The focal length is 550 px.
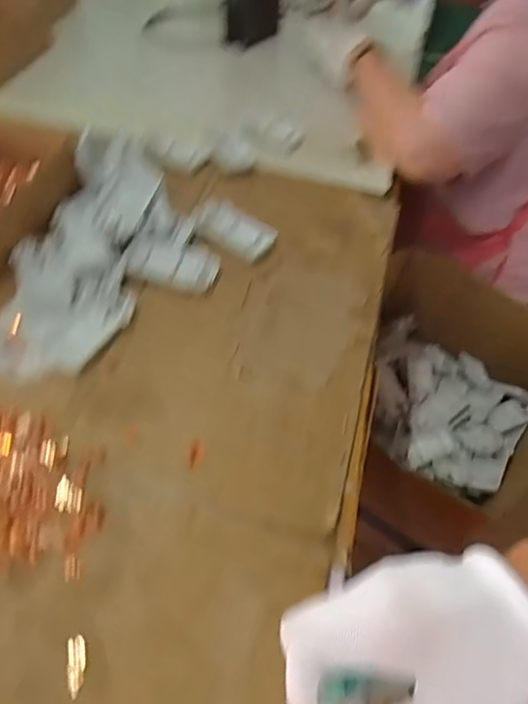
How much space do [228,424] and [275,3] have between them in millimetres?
805

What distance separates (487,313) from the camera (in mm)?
815

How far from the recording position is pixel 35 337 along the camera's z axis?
494mm

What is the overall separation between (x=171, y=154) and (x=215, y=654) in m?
0.573

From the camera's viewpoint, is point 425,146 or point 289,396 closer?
point 289,396

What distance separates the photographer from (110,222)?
0.558 meters

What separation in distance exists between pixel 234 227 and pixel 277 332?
14.2 centimetres

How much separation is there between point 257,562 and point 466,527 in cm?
35.8

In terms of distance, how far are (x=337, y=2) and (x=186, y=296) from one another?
28.80 inches

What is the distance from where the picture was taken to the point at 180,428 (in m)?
0.450

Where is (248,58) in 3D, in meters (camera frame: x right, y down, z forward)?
(-0.025, -0.461, 0.876)

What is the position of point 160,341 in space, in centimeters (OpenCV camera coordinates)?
(-9.6, -0.9, 50.5)

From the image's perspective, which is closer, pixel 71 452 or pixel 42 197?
pixel 71 452

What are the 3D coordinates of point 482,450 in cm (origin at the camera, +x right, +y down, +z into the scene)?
(29.6, 13.4, 74.2)

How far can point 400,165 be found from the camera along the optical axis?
2.366ft

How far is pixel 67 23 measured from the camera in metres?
0.925

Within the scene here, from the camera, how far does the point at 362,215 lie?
2.093ft

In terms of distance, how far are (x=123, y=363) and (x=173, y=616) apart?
0.218m

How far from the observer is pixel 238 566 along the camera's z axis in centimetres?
38.6

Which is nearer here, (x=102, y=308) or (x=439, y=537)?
(x=102, y=308)

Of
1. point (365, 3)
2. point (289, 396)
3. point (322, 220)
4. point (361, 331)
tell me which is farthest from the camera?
point (365, 3)

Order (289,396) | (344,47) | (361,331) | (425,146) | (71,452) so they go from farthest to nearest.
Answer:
(344,47)
(425,146)
(361,331)
(289,396)
(71,452)

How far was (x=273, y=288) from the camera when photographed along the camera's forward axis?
564 mm
